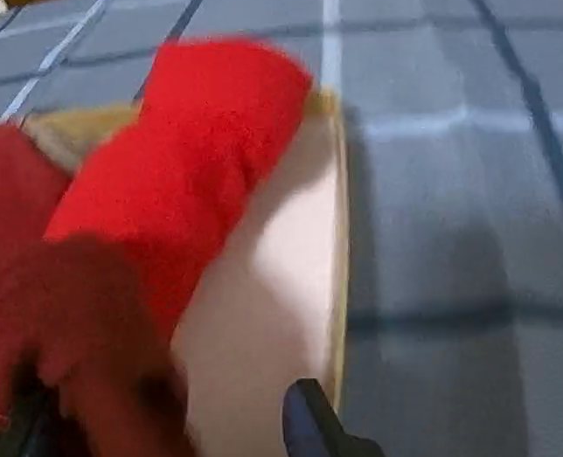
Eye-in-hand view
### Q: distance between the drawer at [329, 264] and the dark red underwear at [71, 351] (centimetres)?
10.2

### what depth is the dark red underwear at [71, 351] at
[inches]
3.9

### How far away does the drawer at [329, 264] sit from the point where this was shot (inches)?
7.2

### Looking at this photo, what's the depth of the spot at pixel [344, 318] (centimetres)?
16.7

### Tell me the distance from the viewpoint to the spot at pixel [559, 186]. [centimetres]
19.8

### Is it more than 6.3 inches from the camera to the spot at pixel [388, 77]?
Yes.

